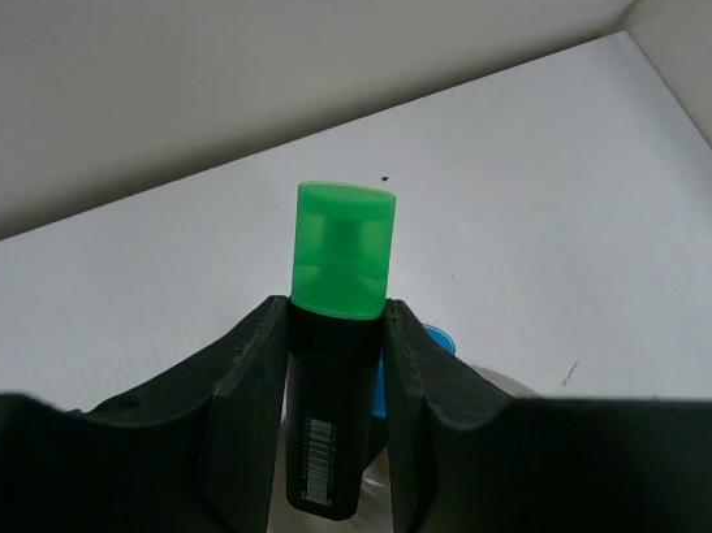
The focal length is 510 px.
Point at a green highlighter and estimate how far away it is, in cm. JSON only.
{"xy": [345, 220], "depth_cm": 12.4}
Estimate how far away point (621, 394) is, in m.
0.284
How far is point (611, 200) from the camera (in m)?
0.326
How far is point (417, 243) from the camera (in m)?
0.295
